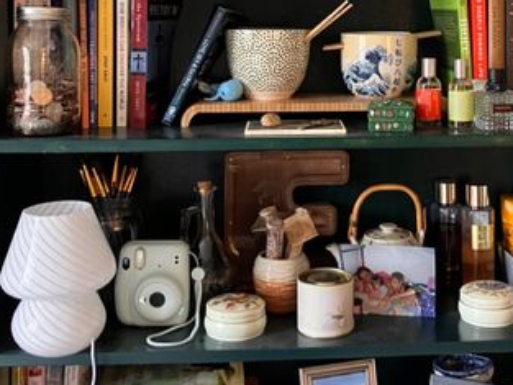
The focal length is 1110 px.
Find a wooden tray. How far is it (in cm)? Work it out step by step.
Location: (277, 107)
Endpoints: (184, 110), (371, 100)
Size in the image = √((371 - 184)² + (110 - 100)²) = 187 px
Actual size ≈ 26.8 cm
Depth = focal length × actual size / size in the image = 1110 × 26.8 / 187 = 159.1 cm
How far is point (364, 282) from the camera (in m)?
1.617
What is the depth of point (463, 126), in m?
1.577
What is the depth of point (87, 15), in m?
1.582
